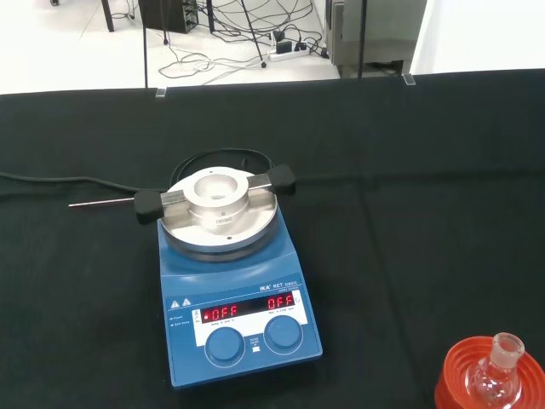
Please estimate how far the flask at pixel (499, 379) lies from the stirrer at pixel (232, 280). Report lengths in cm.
28.1 centimeters
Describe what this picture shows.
A blue hot plate stirrer with a metal fitting on top sits on a black-covered table, with a piece of clear glassware in a red holder at the lower right and tangled cables on the floor behind.
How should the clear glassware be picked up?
Gently by the neck, without squeezing hard.
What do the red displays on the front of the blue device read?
Both displays read OFF.
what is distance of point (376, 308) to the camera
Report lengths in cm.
61.5 centimeters
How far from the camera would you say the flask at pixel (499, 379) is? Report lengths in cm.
47.5 centimeters
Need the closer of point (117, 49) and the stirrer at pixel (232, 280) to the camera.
the stirrer at pixel (232, 280)
